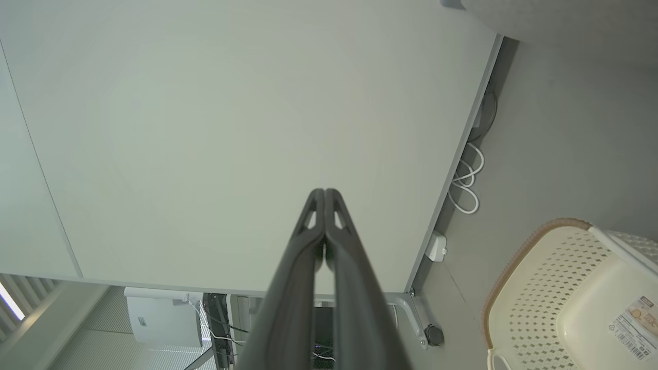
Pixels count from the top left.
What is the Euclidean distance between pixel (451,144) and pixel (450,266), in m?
0.400 m
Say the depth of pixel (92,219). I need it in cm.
72.1 cm
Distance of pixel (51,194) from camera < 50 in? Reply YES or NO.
YES
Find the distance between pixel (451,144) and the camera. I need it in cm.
68.7 cm
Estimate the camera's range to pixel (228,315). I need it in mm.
1011 mm
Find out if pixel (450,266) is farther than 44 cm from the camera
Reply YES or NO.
YES
